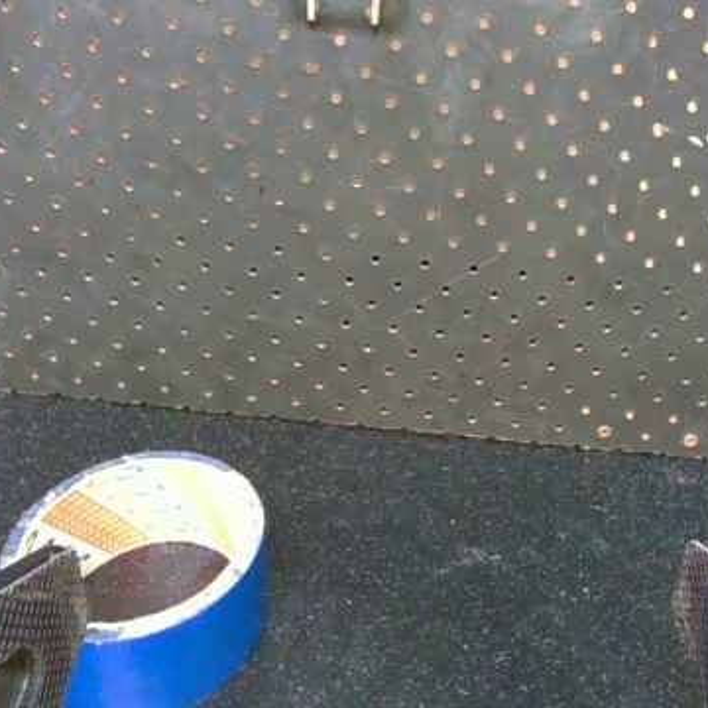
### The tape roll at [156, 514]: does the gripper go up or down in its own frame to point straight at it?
down

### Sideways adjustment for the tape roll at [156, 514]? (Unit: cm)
left by 10.2

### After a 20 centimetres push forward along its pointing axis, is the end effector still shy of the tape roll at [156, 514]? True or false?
False

